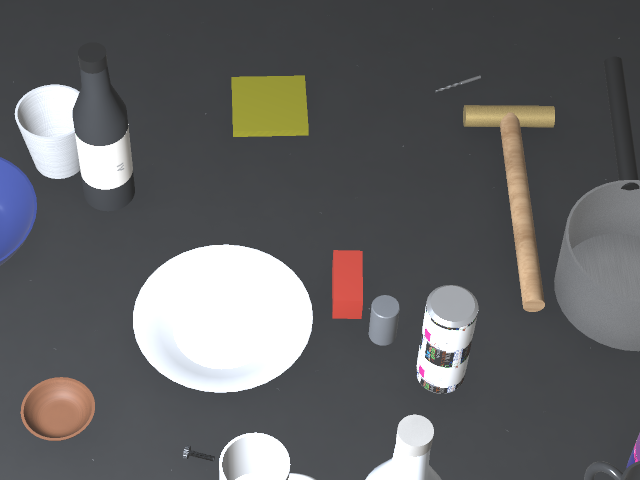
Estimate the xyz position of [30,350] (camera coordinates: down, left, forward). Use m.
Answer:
(0.120, 0.315, 1.592)

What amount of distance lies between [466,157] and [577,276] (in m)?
0.267

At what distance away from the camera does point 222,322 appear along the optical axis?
1.618 meters

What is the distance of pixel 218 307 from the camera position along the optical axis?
5.349 feet

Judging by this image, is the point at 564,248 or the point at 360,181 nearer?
the point at 564,248

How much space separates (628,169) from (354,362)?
380mm

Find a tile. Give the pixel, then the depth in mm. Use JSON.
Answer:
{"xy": [269, 106], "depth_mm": 1811}

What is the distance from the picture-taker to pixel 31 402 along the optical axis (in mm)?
1536

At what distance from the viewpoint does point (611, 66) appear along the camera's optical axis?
1.716 m

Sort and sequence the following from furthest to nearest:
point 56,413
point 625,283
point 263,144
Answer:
point 263,144
point 625,283
point 56,413

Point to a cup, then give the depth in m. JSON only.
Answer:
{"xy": [50, 120], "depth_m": 1.749}

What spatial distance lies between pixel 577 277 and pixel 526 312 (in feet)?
0.294

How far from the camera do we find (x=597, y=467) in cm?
142.8

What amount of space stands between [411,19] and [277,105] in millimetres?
242

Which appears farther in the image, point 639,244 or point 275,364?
point 639,244

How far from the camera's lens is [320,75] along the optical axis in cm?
186.0

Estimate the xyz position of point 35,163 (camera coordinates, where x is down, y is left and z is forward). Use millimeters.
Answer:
(-91, 337, 1734)

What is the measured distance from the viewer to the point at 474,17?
1.934 m

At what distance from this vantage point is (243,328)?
1.614m
